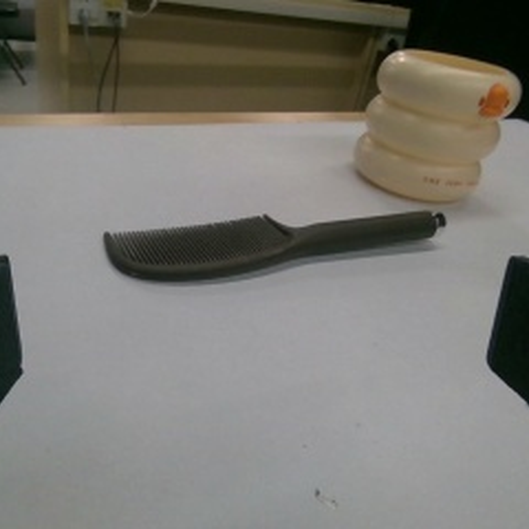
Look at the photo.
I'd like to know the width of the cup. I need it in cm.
9.5cm.
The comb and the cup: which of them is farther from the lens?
The cup.
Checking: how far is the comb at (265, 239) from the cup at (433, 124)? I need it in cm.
17.5cm.
